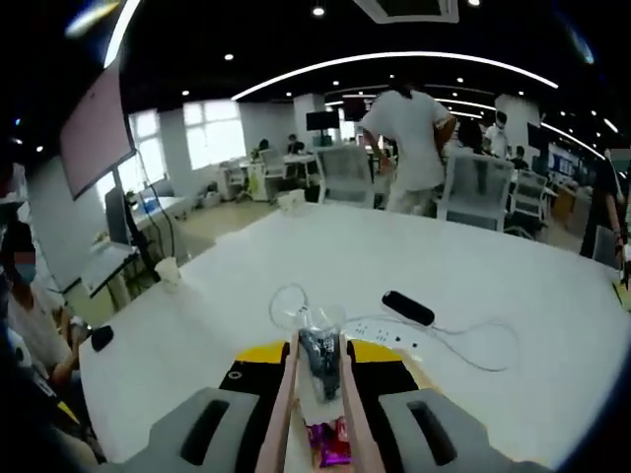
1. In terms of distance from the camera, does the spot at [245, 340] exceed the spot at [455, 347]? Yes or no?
yes
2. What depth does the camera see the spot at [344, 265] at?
~54.7 cm
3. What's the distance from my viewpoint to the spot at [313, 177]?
~389.1 cm
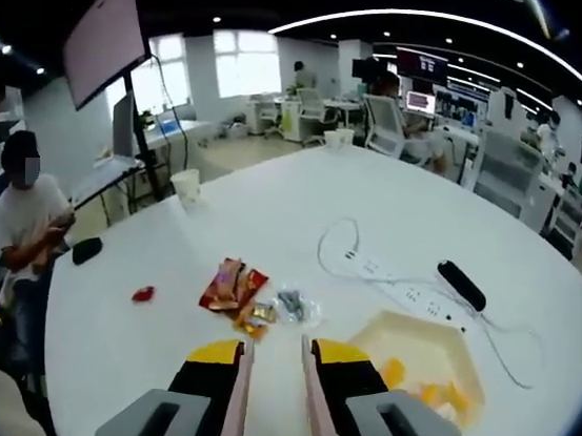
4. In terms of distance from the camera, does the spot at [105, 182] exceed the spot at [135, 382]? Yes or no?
yes
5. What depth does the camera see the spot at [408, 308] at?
~26.9 cm
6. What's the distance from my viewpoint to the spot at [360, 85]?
~308.4 cm
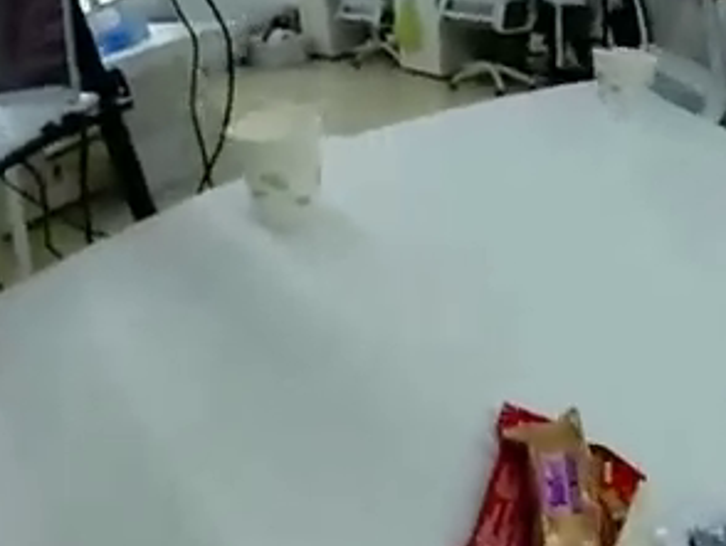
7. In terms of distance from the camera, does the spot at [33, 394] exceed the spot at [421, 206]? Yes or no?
no
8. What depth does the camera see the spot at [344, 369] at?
~29.2 cm
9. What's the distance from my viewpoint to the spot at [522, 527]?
~19.2 cm
